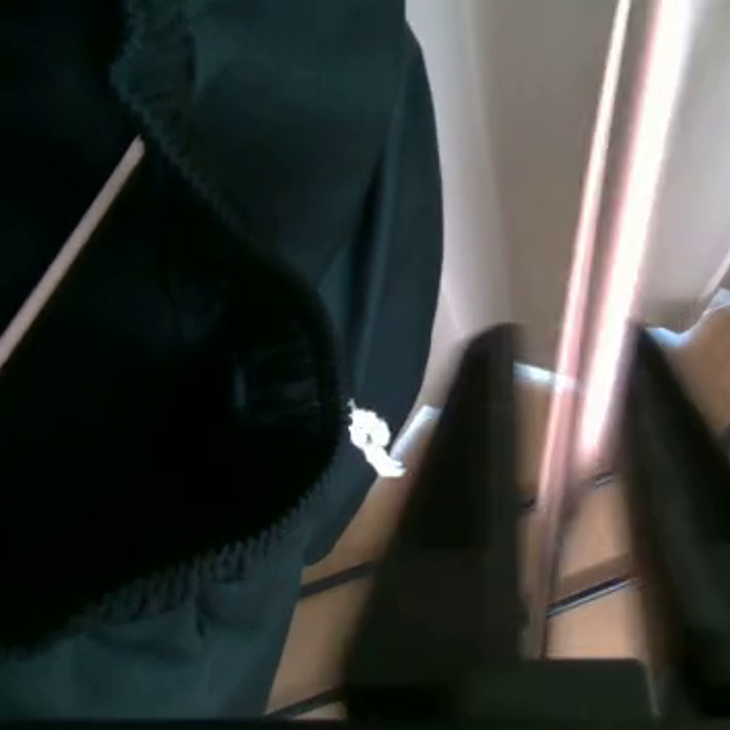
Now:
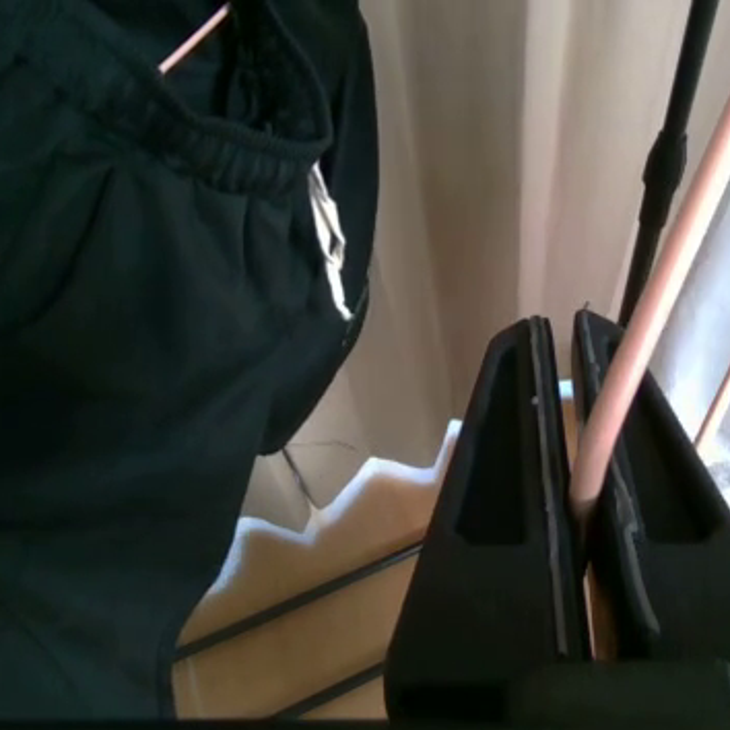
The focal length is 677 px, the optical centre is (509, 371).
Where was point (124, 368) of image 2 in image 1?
out of view
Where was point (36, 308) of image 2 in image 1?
out of view
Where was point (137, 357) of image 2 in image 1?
out of view
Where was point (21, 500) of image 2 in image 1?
out of view
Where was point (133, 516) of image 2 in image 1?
out of view
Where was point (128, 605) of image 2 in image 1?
out of view
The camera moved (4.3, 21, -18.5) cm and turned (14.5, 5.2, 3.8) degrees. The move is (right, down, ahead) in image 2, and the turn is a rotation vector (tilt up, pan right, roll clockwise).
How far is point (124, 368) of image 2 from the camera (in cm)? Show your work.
Match in image 1: out of view, so can't triangulate
Depth by eye ≈ 34.4 cm
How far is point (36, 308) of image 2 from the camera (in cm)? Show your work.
Match in image 1: out of view, so can't triangulate
Depth by eye ≈ 29.5 cm
